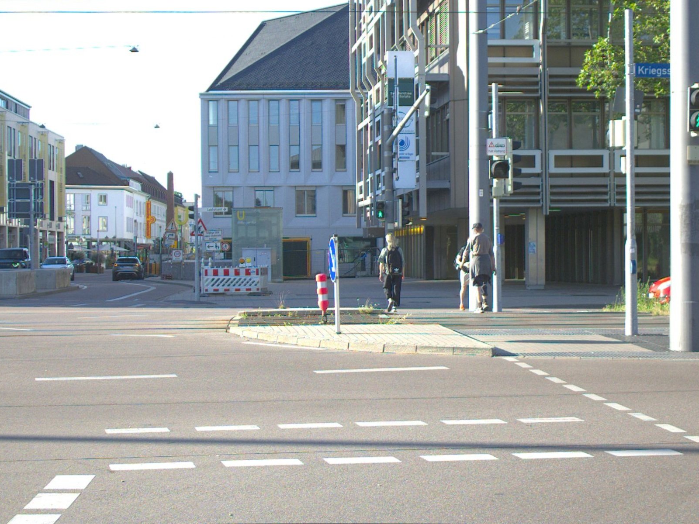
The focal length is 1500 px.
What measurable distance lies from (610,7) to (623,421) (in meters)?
45.6

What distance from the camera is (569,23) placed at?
61.7 metres

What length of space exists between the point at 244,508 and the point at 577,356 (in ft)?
32.2

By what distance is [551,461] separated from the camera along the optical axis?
10.3 metres

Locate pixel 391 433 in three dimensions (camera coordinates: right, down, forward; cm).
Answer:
(32, 132, 1156)

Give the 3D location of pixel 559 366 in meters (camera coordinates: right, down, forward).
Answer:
(2.31, 1.14, 16.51)

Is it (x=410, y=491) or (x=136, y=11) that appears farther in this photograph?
(x=136, y=11)

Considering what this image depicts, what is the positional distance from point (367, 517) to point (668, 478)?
2.36 m

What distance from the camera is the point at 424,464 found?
32.8ft

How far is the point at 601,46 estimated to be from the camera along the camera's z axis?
56.1 m

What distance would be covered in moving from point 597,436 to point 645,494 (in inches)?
101

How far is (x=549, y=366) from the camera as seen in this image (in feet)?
54.6

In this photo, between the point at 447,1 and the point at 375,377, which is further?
the point at 447,1

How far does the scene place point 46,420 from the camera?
1221cm

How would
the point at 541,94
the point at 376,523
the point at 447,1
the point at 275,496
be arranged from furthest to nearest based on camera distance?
the point at 447,1 > the point at 541,94 > the point at 275,496 > the point at 376,523

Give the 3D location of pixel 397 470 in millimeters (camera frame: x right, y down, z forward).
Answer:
(314, 1362, 9866)

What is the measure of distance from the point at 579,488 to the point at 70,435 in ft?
13.7

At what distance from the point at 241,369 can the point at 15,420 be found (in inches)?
173

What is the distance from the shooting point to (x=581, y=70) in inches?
2162

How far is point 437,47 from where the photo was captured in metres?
56.2

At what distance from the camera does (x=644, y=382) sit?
15226 mm

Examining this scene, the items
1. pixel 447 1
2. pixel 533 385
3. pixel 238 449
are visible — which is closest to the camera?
pixel 238 449

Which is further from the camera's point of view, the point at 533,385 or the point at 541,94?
the point at 541,94
